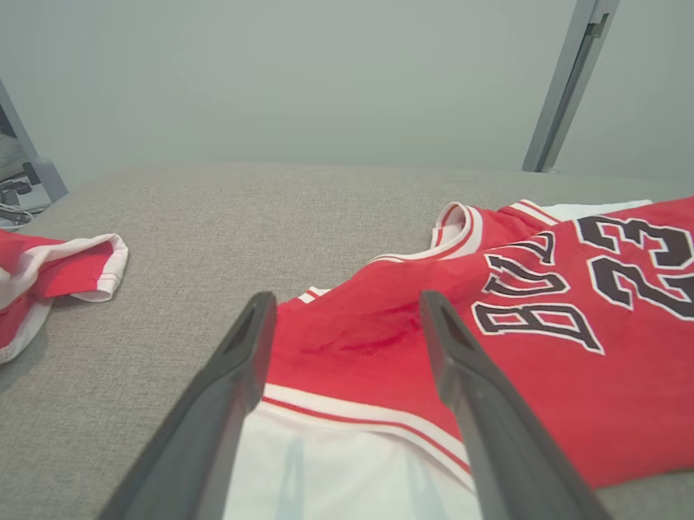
Tell me whether pixel <523, 310> is closer to the camera than pixel <653, 408>.
1: No
2: Yes
1
How far does the camera sit from the white sleeve seen at <356, 474>?
1: 10.2 centimeters
2: 14.9 centimeters
2
Which is closer: pixel <393, 163>, pixel <374, 64>?
1: pixel <393, 163>
2: pixel <374, 64>
2
I'd like to know the distance between the white sleeve seen at <356, 474> and pixel <381, 338>.
1: 10.0 centimeters
2: 6.4 centimeters
2
